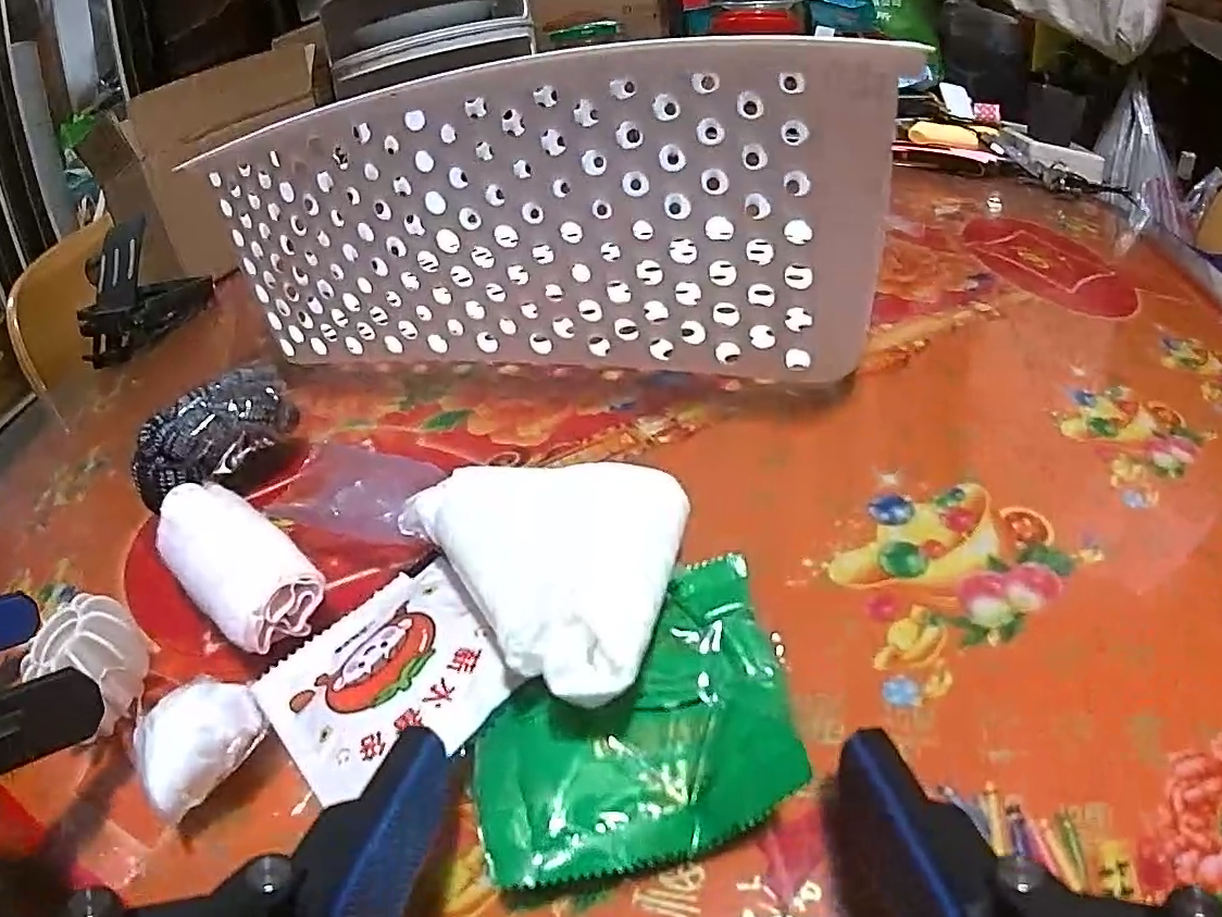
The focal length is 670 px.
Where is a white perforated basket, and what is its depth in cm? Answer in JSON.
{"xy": [543, 226], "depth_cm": 19.3}
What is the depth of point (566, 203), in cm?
18.6
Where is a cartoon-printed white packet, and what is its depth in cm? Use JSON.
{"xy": [390, 683], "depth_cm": 14.0}
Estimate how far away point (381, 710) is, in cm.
13.5
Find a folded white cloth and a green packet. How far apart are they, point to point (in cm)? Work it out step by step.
Folded white cloth: at (564, 553), depth ≈ 13.7 cm
Green packet: at (640, 738), depth ≈ 12.3 cm
Offset in the image plane ≈ 3.8 cm
Depth offset = 13.7 - 12.3 = 1.4 cm
Straight-line distance = sqrt(offset in the image plane^2 + depth offset^2) = sqrt(3.8^2 + 1.4^2) = 4.0 cm
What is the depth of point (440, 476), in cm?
20.7
